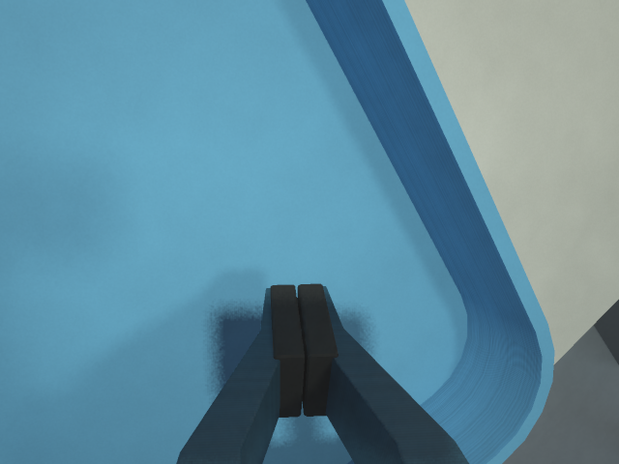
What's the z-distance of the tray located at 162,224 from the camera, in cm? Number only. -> 13.2
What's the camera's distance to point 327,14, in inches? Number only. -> 5.1
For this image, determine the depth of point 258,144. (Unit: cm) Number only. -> 13.9
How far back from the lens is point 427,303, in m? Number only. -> 0.181
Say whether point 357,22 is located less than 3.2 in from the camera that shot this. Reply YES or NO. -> NO
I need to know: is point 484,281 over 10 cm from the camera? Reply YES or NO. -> YES
